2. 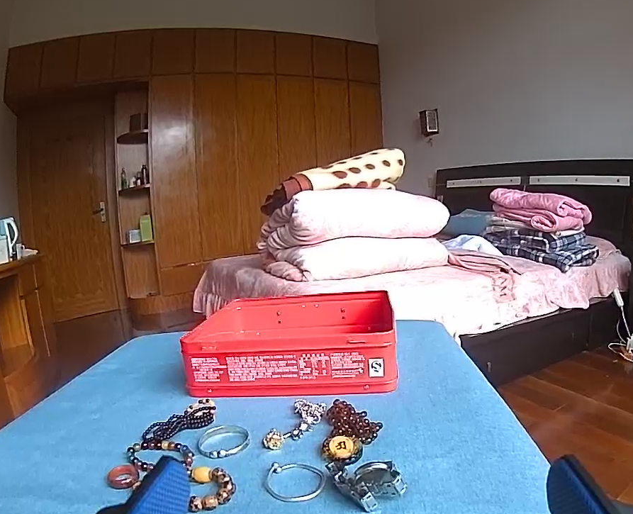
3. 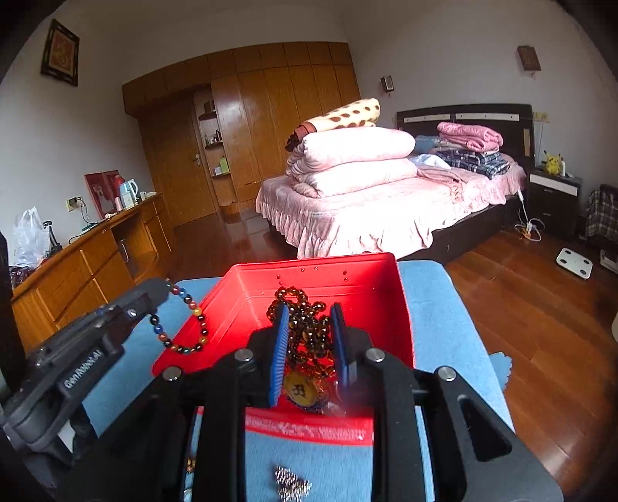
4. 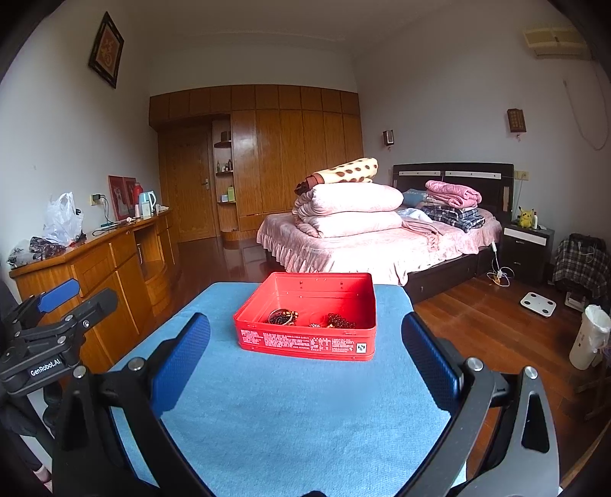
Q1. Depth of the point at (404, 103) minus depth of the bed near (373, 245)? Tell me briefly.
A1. by 1.47 m

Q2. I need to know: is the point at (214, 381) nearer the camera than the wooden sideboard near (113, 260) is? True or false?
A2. true

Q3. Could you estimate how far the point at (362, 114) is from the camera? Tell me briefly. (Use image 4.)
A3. That's 3.68 m.

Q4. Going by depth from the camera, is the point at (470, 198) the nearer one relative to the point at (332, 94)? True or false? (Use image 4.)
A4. true

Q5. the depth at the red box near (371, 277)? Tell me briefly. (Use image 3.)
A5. It's 0.33 m away.

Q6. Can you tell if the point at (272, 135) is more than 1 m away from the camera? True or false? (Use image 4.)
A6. true

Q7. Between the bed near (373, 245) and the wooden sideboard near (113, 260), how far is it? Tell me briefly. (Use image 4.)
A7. Looks like 1.42 m.

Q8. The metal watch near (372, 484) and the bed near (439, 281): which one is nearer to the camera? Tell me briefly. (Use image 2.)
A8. The nearer one is the metal watch.

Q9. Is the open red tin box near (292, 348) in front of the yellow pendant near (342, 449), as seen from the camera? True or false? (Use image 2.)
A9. false

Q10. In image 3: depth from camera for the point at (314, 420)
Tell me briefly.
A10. Roughly 0.14 m from the viewpoint.

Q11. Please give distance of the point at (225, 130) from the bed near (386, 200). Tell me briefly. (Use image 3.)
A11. Roughly 2.83 m.

